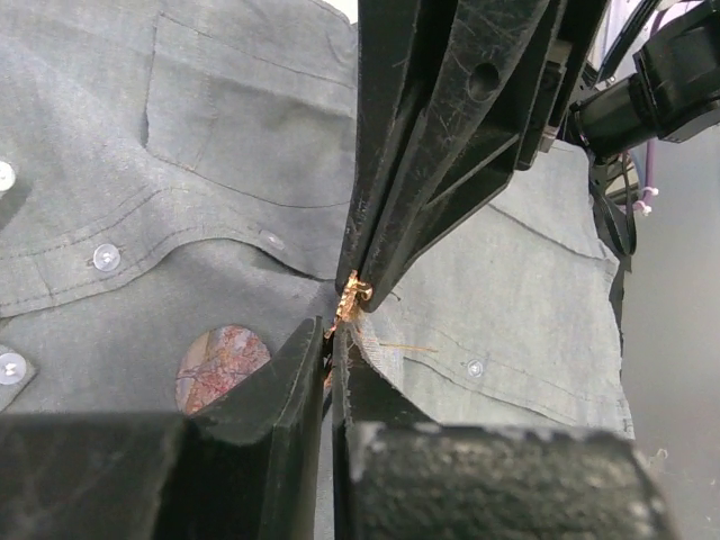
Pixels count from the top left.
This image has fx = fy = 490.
The small brass-coloured fitting @ column 351, row 303 and the chest pocket @ column 243, row 124: distance, in cm? Tell me briefly.
Answer:
Roughly 16.7 centimeters.
Next: the chest pocket @ column 243, row 124 or the small brass-coloured fitting @ column 351, row 303, which is closer to the camera? Tell me briefly.
Answer:
The small brass-coloured fitting is the nearer one.
If you measured straight from the point at column 497, row 207 to the point at column 417, row 41 with a ruler, what would you get, in cm? Tell me briefly.
Answer:
I'd say 26.2 centimeters.
Which one's nearer, the point at column 84, row 60 or the point at column 497, row 207? Tell me briefly.
Answer:
Looks like the point at column 84, row 60.
Depth check: which is nearer the camera, the point at column 114, row 361 or the point at column 417, row 41? Tell me briefly.
Answer:
The point at column 417, row 41, it seems.
I'm trying to tell which is farther from the camera, the point at column 167, row 339 or the point at column 640, row 297. Tell me briefly.
Answer:
The more distant is the point at column 640, row 297.
How far off is the point at column 640, row 297 from the point at column 167, row 339, in cm? Tell me briefly.
Answer:
It comes to 44.7 centimeters.
